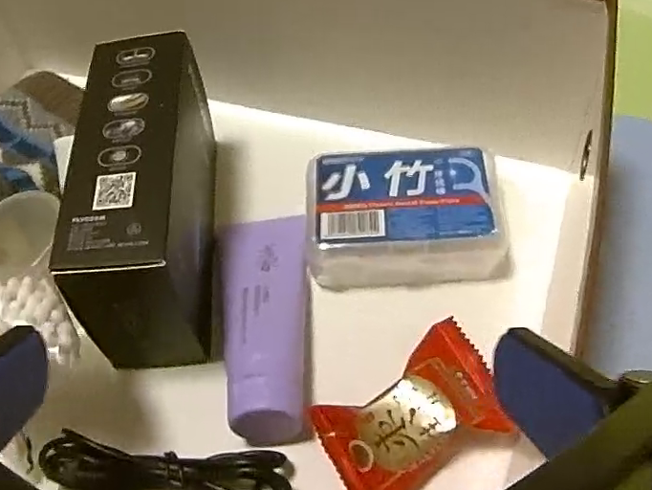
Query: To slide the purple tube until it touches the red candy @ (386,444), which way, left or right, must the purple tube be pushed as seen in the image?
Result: right
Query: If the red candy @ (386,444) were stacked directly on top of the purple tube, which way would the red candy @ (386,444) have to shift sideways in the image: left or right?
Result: left
